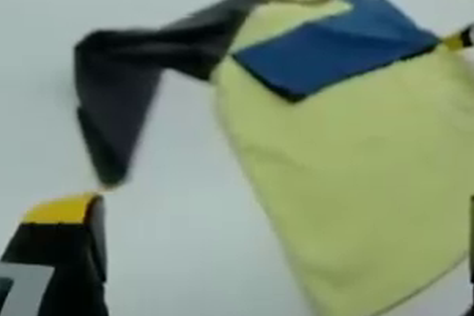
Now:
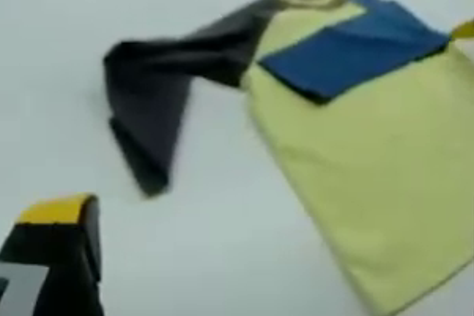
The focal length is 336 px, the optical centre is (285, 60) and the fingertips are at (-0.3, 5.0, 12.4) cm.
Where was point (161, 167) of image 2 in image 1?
[121, 160]
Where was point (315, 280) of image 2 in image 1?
[271, 287]
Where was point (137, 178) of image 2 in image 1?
[97, 170]
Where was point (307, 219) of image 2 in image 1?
[267, 222]
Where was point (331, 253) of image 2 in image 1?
[287, 260]
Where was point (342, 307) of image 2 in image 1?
out of view
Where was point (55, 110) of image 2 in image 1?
[25, 101]
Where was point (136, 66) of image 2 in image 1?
[107, 56]
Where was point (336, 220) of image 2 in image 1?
[297, 226]
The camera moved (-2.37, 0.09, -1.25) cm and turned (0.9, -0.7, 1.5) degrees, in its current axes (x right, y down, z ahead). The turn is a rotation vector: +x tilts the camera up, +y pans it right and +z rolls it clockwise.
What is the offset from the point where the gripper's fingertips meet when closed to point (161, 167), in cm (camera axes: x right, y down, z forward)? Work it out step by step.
Same point in image 1: (121, 160)
Lens distortion: too large to triangulate
Depth by eye ≈ 24.4 cm
Right of the camera ≈ -9.8 cm
Down from the camera ≈ 8.5 cm
From the fingertips = (right, down, depth) - fingertips = (-9.8, 8.5, 24.4) - (-0.3, 5.0, 12.4) = (-9.5, 3.5, 12.0) cm
Would closing now pinch that exact spot? no
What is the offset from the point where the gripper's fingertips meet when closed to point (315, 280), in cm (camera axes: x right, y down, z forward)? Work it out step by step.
Same point in image 1: (271, 287)
Lens distortion: too large to triangulate
Depth by eye ≈ 19.2 cm
Right of the camera ≈ 2.1 cm
Down from the camera ≈ 14.9 cm
From the fingertips = (right, down, depth) - fingertips = (2.1, 14.9, 19.2) - (-0.3, 5.0, 12.4) = (2.4, 9.9, 6.8) cm
Would closing now pinch that exact spot? no
